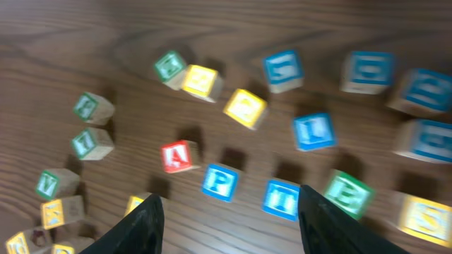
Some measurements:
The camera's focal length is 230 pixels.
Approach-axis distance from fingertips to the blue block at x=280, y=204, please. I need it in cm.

8.8cm from the fingertips.

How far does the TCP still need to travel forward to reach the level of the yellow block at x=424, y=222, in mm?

Looks like 60mm.

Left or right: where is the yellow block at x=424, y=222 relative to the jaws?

right

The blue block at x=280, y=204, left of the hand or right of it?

Right for the blue block at x=280, y=204.

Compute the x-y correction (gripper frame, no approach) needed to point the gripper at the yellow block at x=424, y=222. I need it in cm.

Move the gripper 15.7cm to the right and 7.1cm down.

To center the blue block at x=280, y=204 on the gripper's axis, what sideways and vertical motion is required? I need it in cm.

To center the blue block at x=280, y=204 on the tool axis, the gripper moves 5.1cm to the right and 8.1cm down.

